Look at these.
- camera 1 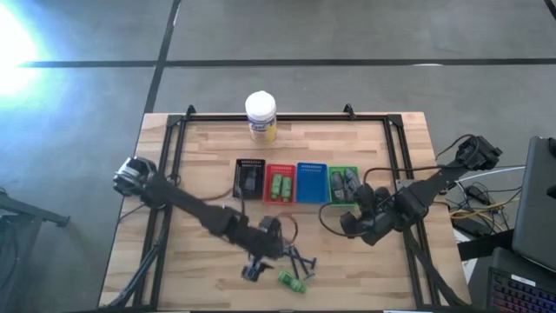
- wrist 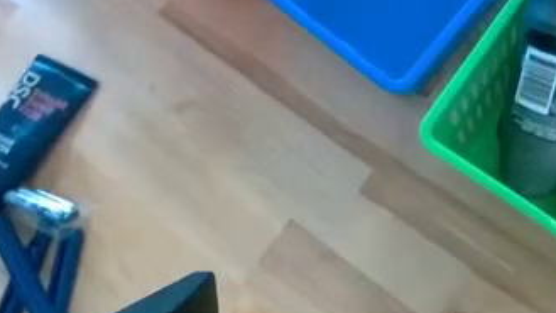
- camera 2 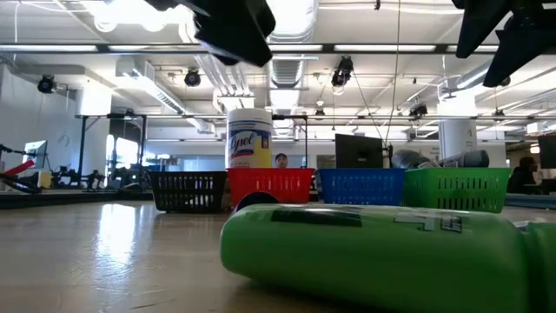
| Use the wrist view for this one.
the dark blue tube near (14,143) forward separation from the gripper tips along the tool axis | 0.190 metres |
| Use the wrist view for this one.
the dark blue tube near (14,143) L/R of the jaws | Left |
